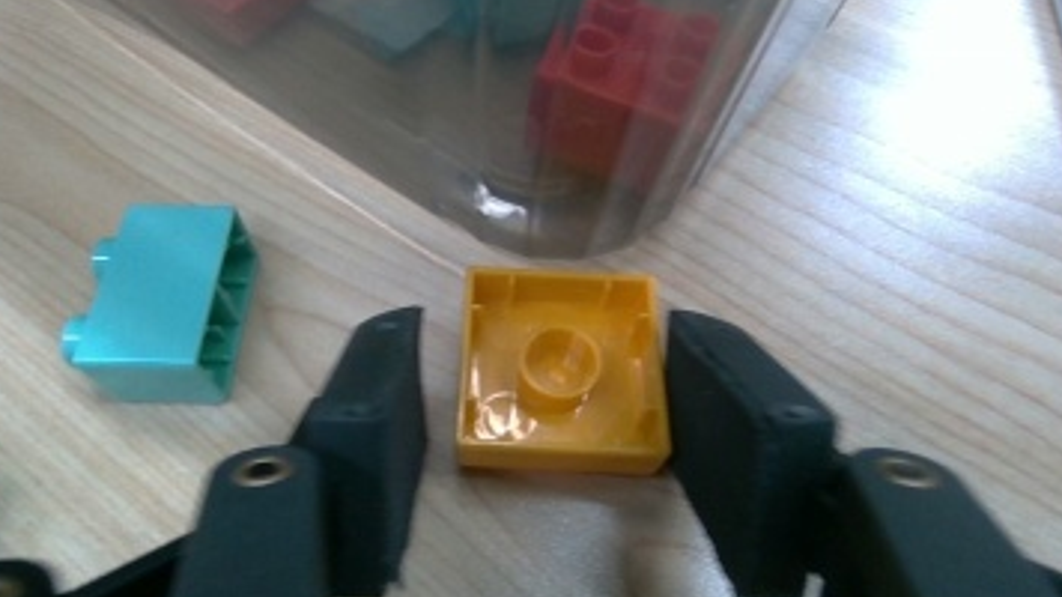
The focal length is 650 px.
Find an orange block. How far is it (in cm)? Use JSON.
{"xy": [565, 404], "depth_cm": 8.8}
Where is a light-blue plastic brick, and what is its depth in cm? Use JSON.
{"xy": [150, 344], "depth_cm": 10.0}
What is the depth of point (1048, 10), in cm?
17.1
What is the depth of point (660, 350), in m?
0.10
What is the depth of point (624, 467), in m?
0.10
